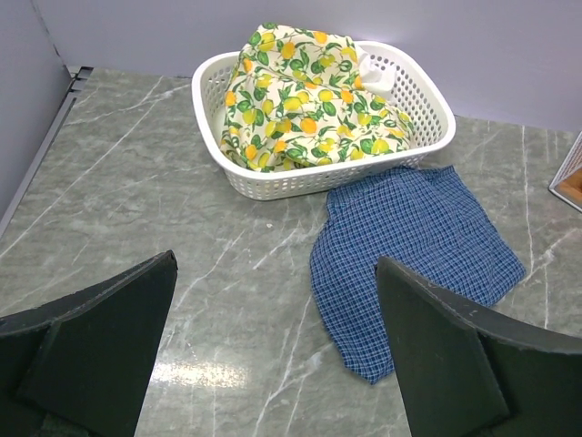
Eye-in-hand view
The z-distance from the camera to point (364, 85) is 57.5 cm.
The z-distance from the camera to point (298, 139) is 49.7 cm.
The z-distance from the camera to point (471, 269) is 44.6 cm.
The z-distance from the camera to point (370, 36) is 56.1 cm.
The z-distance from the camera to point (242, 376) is 38.3 cm.
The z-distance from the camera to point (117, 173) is 49.7 cm.
